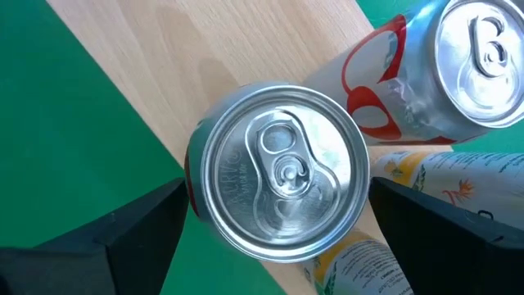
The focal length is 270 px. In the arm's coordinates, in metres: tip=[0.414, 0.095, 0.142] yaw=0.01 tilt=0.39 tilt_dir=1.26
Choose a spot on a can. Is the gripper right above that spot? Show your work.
Can: at (277, 160)
Spot straight below the gripper: (286, 193)
Error right in the picture ~ -0.007 m
Error up in the picture ~ 0.014 m
Picture right, in the arm's axes = (cos(yaw), sin(yaw)) = (cos(0.01), sin(0.01)) = (1.000, 0.010)
Picture up, in the arm's axes = (-sin(yaw), cos(yaw)) = (-0.010, 1.000)
Move = error right * picture right + error up * picture up = -0.007 * (1.000, 0.010) + 0.014 * (-0.010, 1.000) = (-0.007, 0.014) m
New position = tip + move = (0.414, 0.095) + (-0.007, 0.014) = (0.407, 0.109) m
Distance to move = sqrt((-0.007)**2 + 0.014**2) = 0.016 m
Lined up (within 0.02 m)? 0.016 < 0.02, so yes
